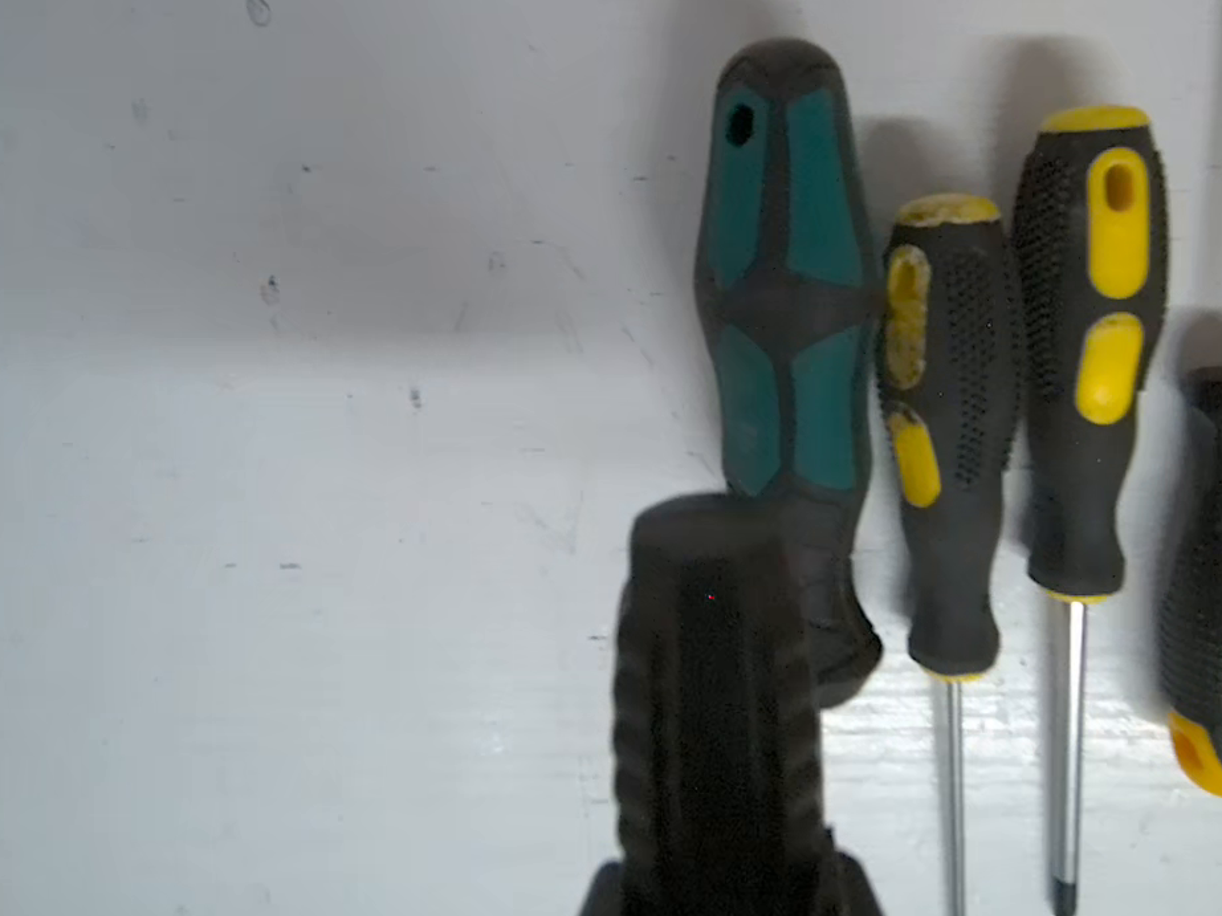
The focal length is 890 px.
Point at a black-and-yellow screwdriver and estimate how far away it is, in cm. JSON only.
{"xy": [950, 286], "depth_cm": 14.6}
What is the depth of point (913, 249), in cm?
14.9
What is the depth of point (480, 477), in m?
0.18
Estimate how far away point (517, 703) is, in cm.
18.4
